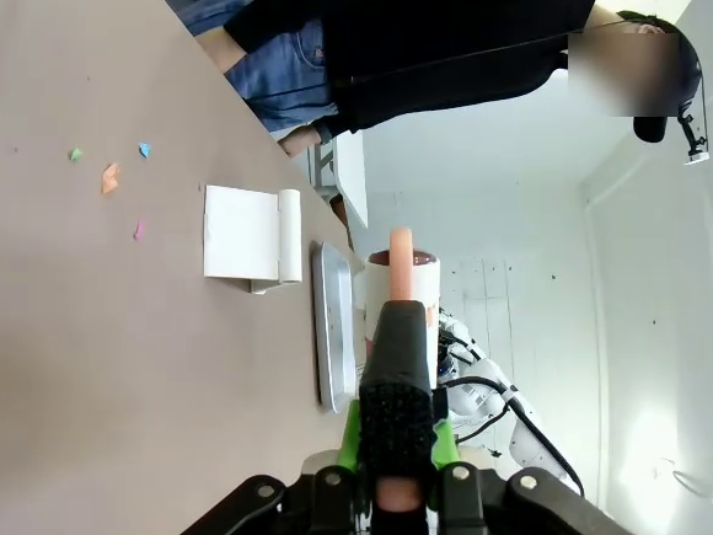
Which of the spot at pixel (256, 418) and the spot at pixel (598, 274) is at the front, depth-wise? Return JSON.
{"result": "spot at pixel (256, 418)"}

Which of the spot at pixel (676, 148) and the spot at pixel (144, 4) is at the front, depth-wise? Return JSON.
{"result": "spot at pixel (144, 4)"}

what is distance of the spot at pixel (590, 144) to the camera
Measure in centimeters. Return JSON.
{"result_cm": 317}

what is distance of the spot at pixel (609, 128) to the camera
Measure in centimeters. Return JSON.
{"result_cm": 291}

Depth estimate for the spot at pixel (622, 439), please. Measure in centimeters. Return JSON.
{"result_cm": 302}

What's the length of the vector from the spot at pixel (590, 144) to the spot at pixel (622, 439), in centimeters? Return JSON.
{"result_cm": 243}

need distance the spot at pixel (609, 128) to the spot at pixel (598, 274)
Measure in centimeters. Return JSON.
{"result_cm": 136}

